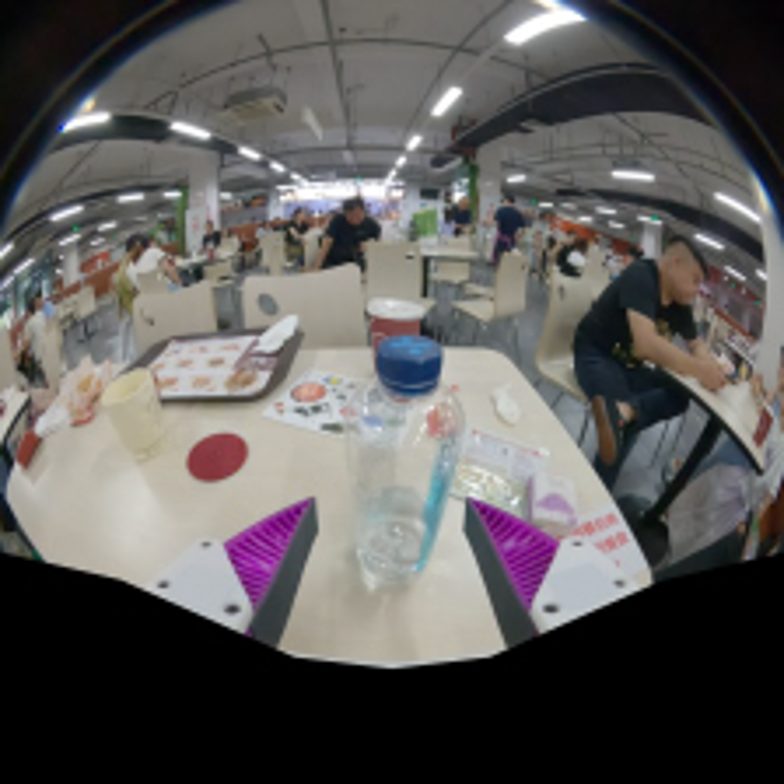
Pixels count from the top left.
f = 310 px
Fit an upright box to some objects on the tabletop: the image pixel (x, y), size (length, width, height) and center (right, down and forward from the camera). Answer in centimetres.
- clear plastic bottle: [404, 428]; [5.4, 3.6, 20.9]; [0.4, 7.5, 18.3] cm

